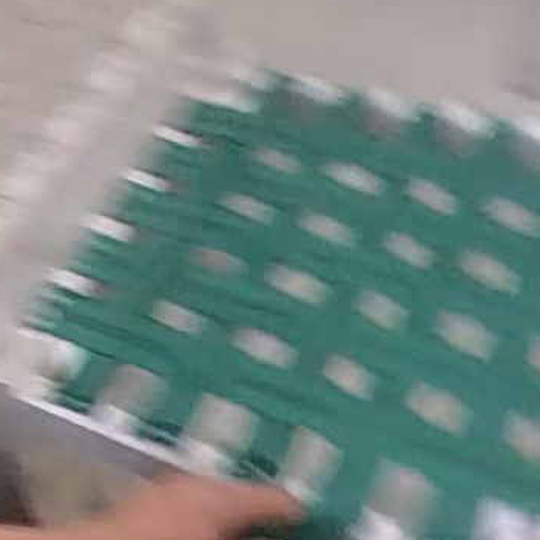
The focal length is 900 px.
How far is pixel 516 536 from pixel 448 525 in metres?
0.047

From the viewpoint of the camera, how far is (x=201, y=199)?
2.666ft

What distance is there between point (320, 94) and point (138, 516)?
491 mm

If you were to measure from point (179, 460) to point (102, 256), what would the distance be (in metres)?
0.208

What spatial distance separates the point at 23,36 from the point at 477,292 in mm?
400

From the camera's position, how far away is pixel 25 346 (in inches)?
28.05

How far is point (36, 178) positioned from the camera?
0.684 metres

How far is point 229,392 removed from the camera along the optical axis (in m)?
0.682

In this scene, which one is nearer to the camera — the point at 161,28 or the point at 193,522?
the point at 193,522

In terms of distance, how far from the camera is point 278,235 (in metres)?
0.785

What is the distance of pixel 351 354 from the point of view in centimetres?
68.5

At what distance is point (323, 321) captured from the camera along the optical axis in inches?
28.25

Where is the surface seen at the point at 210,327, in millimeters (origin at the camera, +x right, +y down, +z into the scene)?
(-47, 47, 729)

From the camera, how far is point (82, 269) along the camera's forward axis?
2.535 feet

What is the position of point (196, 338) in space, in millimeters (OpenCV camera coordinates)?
(-58, 55, 723)

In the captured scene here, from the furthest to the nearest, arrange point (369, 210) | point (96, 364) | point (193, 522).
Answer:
point (369, 210) > point (96, 364) > point (193, 522)

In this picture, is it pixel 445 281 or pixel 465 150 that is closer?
pixel 445 281

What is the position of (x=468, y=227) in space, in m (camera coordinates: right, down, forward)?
(0.171, -0.037, 0.762)

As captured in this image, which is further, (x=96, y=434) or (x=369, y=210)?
(x=369, y=210)

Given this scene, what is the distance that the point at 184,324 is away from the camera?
731 mm

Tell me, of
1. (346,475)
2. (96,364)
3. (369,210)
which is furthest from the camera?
(369,210)

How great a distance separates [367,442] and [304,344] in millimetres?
99

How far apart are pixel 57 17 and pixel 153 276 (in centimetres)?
21.4
